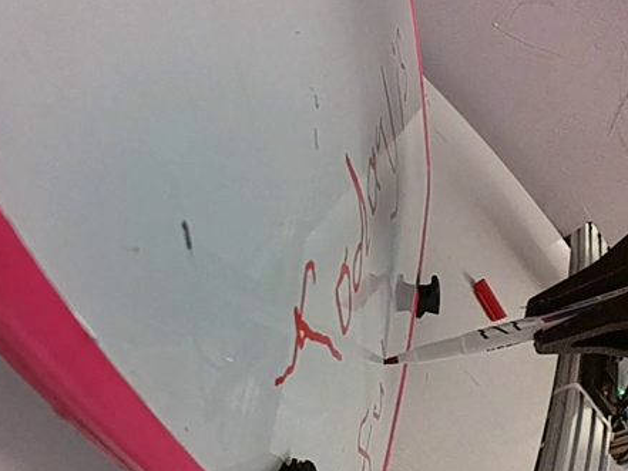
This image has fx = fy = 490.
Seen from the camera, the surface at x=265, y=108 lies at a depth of 9.2 cm.
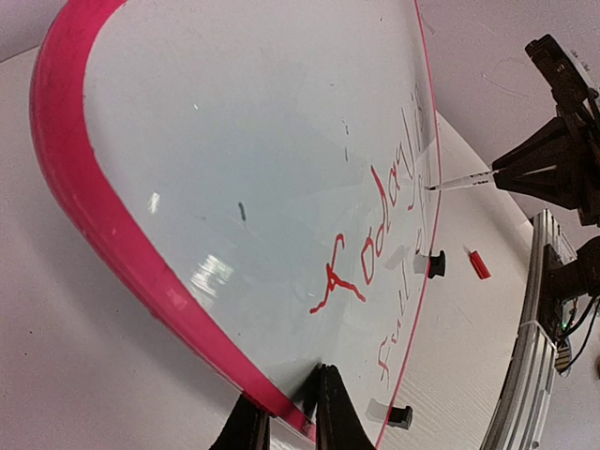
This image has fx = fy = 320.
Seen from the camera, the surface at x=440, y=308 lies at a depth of 31.8 cm.
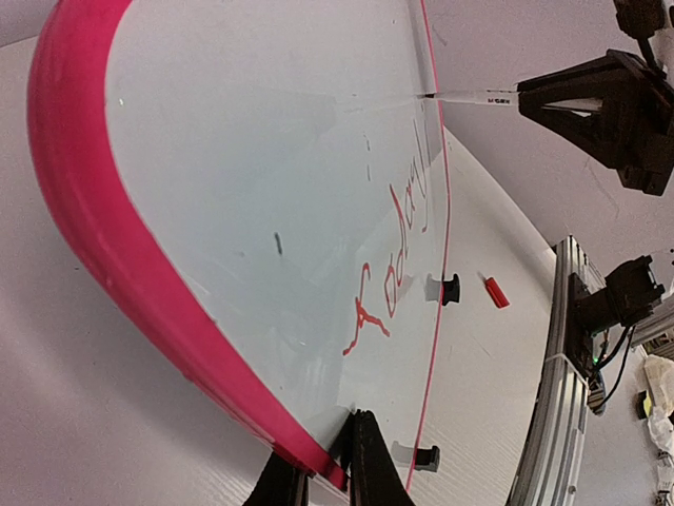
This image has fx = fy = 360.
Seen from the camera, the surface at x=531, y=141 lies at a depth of 54.7 cm.
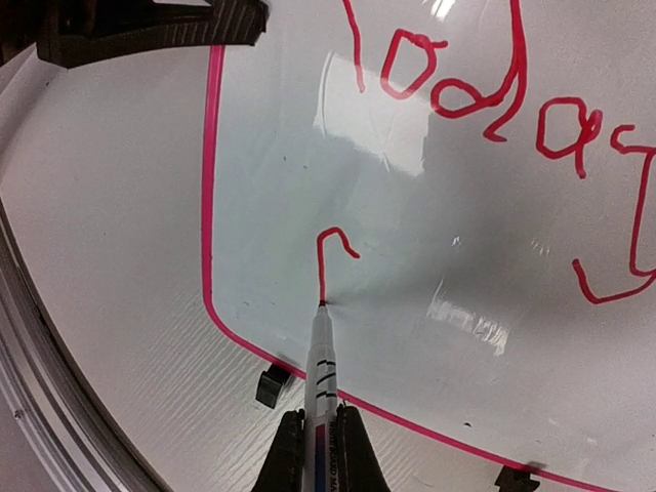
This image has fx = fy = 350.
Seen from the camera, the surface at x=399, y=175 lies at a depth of 11.4 cm.
